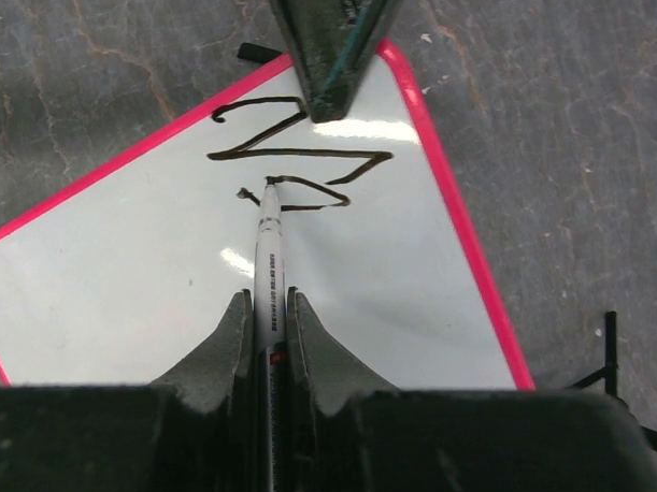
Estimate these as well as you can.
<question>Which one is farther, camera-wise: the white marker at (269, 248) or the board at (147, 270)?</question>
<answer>the board</answer>
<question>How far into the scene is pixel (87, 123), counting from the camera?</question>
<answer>32.4 centimeters</answer>
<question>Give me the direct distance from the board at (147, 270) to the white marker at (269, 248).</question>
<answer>9.2 centimeters</answer>
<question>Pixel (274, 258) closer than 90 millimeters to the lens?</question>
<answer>no</answer>
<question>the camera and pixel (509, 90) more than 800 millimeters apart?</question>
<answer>no</answer>
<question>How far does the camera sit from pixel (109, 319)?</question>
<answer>23.1 centimeters</answer>
